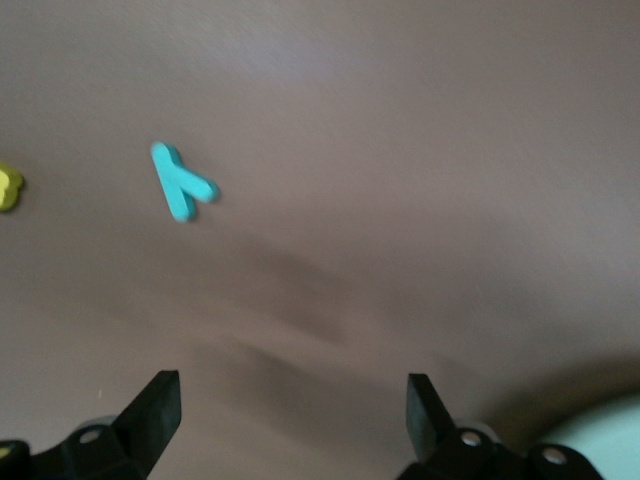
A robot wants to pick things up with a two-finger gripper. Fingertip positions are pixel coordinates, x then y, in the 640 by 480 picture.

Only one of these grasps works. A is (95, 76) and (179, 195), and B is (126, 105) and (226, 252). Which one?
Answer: B

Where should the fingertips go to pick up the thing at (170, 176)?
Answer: [[146, 208], [216, 148]]

